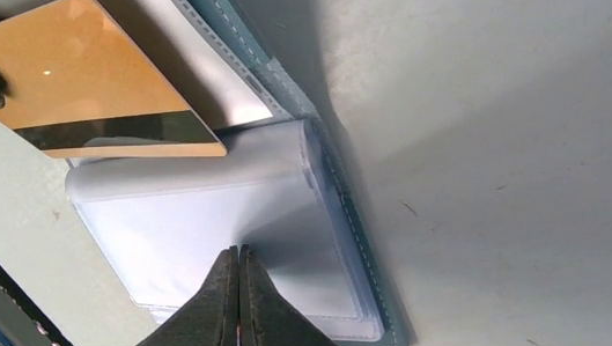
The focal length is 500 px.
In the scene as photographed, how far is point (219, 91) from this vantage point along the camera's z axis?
117 mm

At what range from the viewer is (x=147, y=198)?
0.484 ft

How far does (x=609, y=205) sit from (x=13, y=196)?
0.215 meters

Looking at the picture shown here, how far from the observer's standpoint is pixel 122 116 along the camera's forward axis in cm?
12.9

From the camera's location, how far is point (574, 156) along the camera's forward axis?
0.107 meters

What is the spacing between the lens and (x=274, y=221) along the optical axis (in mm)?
134

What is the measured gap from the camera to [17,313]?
0.895ft

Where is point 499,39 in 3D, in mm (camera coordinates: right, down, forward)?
(36, -25, 101)

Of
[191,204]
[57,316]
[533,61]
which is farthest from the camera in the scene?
[57,316]

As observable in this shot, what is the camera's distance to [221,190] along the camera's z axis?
13.5cm

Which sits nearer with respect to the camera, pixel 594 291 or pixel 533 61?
pixel 533 61

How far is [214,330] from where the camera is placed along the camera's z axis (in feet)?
0.273

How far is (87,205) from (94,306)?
93mm

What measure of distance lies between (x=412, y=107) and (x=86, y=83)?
0.080 meters

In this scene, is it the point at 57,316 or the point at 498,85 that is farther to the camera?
the point at 57,316

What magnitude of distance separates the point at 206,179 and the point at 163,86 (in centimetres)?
3.1

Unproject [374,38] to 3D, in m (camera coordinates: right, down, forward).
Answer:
(0.014, -0.028, 0.110)

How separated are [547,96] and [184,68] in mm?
75

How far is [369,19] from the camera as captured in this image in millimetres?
108

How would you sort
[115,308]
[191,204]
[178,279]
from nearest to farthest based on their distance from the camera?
1. [191,204]
2. [178,279]
3. [115,308]

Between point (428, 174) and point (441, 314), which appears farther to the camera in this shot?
point (441, 314)

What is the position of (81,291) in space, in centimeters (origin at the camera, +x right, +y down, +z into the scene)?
(-10.9, 5.7, 22.7)
